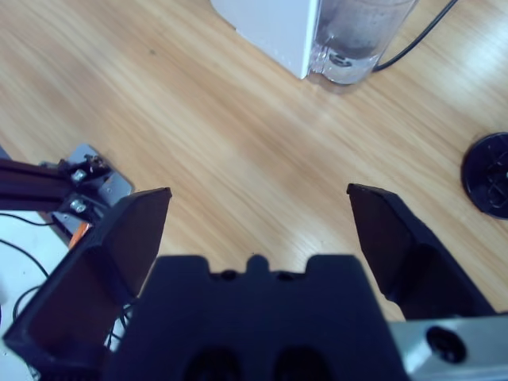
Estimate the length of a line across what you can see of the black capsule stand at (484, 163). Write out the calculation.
Actual size: about 9.6 cm
Edge pixels: (484, 136), (484, 213)
Size in the image = 213 - 136 = 77 px
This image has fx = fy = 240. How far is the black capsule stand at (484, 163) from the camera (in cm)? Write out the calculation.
Distance = focal length * actual size / size in the image = 240 * 9.6 / 77 = 29.9 cm
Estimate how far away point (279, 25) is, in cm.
26.2
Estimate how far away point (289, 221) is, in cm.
31.6
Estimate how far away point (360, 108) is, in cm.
31.7
